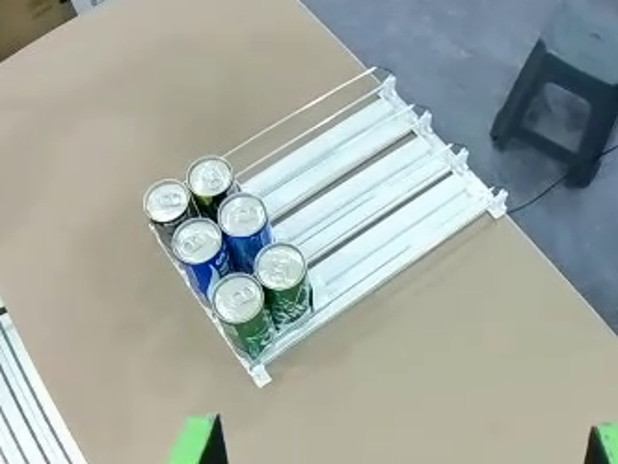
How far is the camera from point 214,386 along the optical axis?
2.482ft

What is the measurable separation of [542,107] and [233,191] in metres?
1.473

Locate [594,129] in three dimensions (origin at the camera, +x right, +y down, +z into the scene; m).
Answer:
(0.755, -0.279, 1.657)

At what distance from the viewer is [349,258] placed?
81.0cm

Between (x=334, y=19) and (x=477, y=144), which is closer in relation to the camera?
(x=477, y=144)

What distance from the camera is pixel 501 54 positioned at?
207.1cm

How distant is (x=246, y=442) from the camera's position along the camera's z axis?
28.56 inches

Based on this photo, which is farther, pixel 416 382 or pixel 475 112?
pixel 475 112

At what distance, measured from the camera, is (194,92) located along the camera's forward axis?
37.16 inches

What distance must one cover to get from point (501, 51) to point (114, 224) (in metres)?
1.615

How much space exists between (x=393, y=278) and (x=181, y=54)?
1.551ft

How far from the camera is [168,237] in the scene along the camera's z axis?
74.6 cm

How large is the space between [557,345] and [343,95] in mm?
445

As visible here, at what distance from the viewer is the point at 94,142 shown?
3.012 feet

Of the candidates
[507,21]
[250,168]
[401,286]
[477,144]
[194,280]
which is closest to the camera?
[194,280]

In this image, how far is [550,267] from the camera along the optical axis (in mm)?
794

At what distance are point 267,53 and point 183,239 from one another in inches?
15.79

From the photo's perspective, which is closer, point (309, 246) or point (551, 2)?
point (309, 246)

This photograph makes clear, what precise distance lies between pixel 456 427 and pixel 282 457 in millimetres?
198

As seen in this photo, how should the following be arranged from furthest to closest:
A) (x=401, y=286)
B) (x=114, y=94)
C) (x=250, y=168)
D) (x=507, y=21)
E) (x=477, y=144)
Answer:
(x=507, y=21) → (x=477, y=144) → (x=114, y=94) → (x=250, y=168) → (x=401, y=286)

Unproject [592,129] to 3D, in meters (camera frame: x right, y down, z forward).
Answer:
(0.752, -0.279, 1.664)

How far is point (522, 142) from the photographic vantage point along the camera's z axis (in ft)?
6.283

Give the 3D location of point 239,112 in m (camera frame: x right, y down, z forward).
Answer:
(-0.099, -0.165, 0.923)
